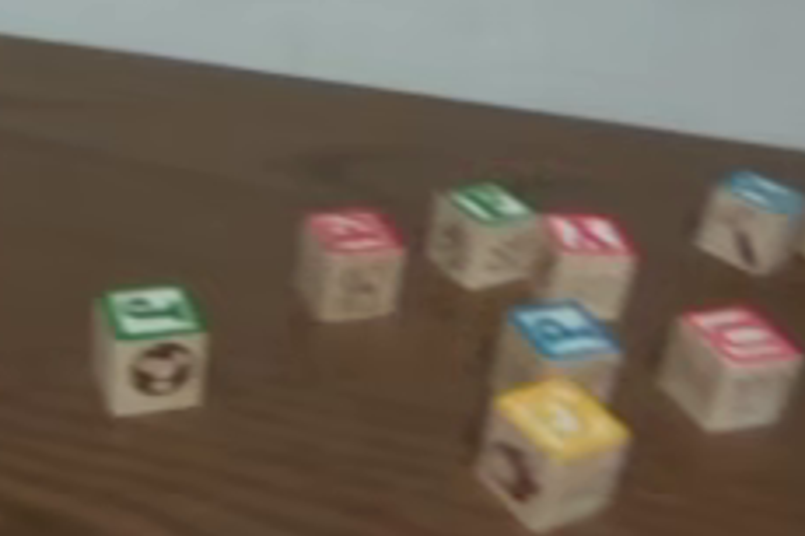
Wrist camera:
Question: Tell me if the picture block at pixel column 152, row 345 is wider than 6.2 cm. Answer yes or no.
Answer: No

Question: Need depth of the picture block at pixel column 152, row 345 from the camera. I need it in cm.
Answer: Approximately 36.2 cm

